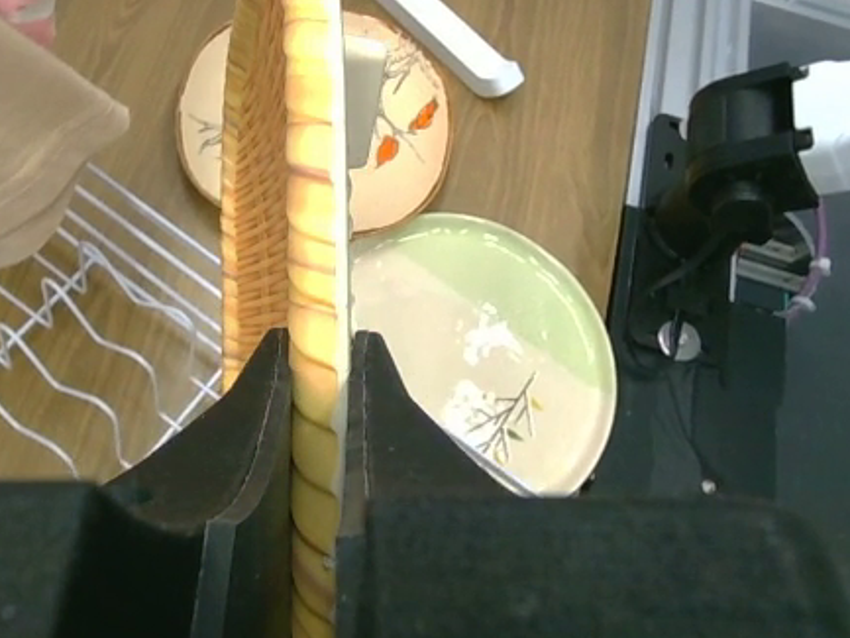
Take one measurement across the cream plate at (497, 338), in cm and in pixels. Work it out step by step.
Real size ≈ 19.4 cm
Edge pixels: (390, 234), (603, 447)
Size in pixels = √((603 - 390)² + (447 - 234)²) = 301 px
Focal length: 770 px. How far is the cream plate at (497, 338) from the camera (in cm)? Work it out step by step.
Distance = focal length × real size / size in pixels = 770 × 19.4 / 301 = 49.6 cm
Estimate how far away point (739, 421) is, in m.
0.511
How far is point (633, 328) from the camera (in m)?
0.526
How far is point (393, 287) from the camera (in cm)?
51.5
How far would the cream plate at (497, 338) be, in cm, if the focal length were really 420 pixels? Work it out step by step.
Distance = focal length × real size / size in pixels = 420 × 19.4 / 301 = 27.1 cm
